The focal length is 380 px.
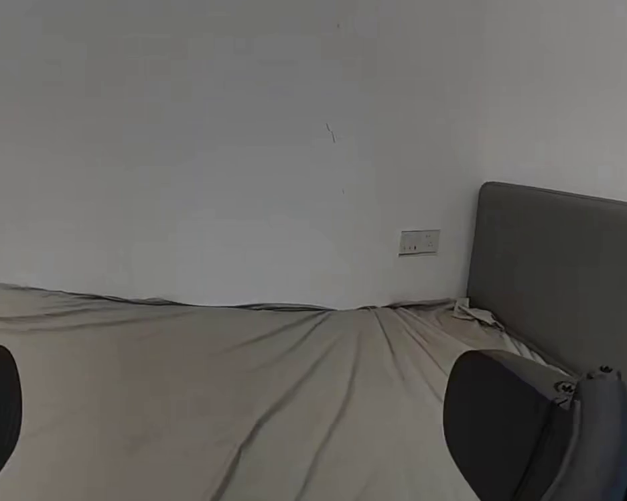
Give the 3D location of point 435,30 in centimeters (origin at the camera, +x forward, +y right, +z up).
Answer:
(128.3, 51.5, 81.9)

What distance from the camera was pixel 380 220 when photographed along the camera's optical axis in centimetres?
143.4

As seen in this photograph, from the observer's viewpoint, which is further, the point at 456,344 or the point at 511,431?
the point at 456,344

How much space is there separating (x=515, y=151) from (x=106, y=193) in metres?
1.508

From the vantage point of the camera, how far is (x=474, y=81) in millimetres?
1374

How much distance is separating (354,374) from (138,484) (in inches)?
24.76

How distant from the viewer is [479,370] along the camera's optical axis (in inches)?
3.59

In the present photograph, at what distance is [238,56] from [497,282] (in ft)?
4.107

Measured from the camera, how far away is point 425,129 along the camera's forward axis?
4.520ft

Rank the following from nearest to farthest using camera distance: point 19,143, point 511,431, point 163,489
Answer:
1. point 511,431
2. point 163,489
3. point 19,143

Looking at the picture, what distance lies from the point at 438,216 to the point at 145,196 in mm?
1113

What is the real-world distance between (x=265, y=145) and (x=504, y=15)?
109.9 centimetres

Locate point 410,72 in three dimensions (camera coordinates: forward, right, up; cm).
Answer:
(130.5, 39.1, 64.6)

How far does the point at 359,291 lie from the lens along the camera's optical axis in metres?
1.497

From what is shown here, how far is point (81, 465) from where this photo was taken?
1.850 feet

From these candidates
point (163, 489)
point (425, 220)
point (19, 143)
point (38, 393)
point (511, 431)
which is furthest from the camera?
point (425, 220)

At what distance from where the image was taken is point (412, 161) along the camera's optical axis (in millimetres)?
1400

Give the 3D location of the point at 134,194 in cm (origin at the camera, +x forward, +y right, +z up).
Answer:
(120.3, -61.6, 18.0)

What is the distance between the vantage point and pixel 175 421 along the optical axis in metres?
0.762

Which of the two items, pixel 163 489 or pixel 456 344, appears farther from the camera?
pixel 456 344

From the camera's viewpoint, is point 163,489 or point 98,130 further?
point 98,130

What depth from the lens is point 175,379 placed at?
912mm

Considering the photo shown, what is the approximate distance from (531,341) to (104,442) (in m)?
1.249
